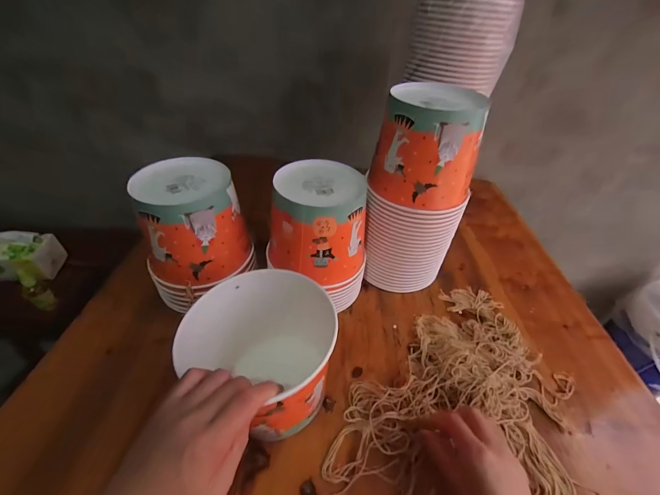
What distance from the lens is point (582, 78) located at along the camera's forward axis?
725 mm

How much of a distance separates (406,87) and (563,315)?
18.09 inches

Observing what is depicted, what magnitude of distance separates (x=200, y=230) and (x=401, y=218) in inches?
11.43

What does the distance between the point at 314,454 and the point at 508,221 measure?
2.143 ft

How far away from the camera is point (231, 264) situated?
456 mm

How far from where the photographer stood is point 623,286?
3.418 feet

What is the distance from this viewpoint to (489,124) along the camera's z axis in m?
0.823

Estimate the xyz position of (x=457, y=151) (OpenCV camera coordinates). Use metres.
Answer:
(0.163, -0.123, 0.382)

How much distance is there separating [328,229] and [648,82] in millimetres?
918

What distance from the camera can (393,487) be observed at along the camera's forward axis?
1.076 feet

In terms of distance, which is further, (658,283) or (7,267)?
(658,283)

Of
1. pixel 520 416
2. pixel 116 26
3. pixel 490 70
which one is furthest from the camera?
pixel 116 26

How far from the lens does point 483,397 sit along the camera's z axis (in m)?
0.374

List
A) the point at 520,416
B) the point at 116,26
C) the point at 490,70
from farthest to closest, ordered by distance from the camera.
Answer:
the point at 116,26, the point at 490,70, the point at 520,416

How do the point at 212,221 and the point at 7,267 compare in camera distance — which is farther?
the point at 7,267

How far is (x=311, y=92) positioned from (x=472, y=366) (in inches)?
28.98

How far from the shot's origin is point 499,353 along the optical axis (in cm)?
42.8

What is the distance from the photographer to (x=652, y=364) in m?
0.961

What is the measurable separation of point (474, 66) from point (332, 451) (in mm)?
583

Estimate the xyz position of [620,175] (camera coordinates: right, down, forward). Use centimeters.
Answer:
(82.7, -20.4, 85.2)

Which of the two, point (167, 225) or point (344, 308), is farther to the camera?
point (344, 308)

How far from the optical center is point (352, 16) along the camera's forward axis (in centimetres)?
68.6

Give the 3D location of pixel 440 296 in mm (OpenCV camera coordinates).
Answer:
(199, 88, 537)
